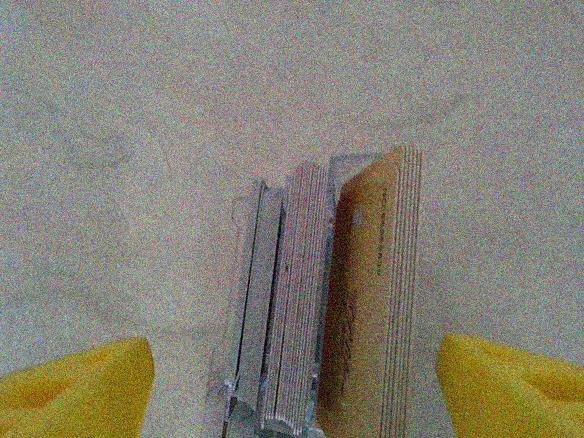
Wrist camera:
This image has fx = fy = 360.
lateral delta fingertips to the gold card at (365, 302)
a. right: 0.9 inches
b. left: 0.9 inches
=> a. right: 0.9 inches
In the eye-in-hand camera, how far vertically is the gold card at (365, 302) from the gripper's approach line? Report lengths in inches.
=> up: 0.1 inches
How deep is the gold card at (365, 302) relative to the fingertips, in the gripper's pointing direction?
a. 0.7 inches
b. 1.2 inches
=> a. 0.7 inches
